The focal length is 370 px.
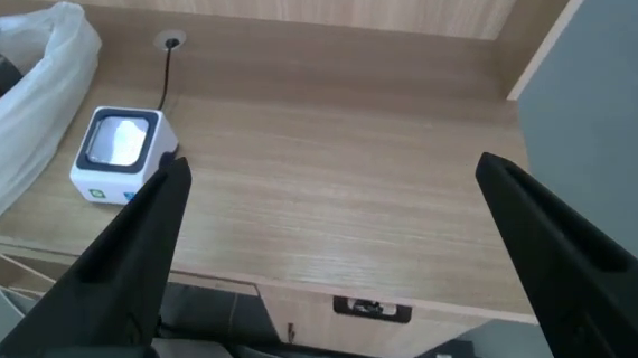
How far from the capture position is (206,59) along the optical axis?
2.069 ft

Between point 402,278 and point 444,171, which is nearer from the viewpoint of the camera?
point 402,278

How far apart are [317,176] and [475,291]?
0.788ft

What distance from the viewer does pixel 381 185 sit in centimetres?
50.1

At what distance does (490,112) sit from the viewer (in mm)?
585

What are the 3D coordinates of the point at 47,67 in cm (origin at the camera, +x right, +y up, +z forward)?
(-36.9, 15.2, 48.1)

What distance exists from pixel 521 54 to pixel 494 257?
326 millimetres

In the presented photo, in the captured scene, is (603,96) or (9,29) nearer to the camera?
(9,29)

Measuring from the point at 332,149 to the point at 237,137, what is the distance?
0.141 meters

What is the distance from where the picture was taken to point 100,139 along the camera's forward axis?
0.447 m

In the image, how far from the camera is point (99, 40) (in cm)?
57.3

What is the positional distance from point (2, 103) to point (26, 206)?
0.435ft

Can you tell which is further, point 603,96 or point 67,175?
point 603,96

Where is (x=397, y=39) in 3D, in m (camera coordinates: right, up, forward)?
(0.143, 0.253, 0.674)

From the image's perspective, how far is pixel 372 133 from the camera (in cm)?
55.0

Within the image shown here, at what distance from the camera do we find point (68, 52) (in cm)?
50.5

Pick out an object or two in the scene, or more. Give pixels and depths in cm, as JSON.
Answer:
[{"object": "scanner", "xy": [118, 154], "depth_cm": 43.8}, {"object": "bag", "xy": [13, 120], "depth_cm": 44.4}]

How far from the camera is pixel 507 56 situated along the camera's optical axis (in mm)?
613
